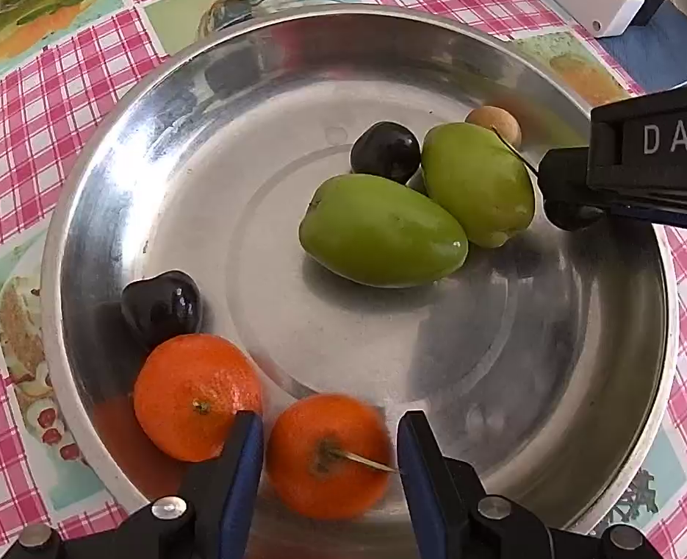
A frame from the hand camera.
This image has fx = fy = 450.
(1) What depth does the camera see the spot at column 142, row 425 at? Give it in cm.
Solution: 12.2cm
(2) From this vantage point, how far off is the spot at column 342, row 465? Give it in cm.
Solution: 10.6cm
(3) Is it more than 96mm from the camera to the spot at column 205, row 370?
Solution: yes
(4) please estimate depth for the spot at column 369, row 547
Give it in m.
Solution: 0.125m
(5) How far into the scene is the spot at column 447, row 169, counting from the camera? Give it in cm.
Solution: 15.7cm
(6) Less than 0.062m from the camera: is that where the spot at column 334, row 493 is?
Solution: no
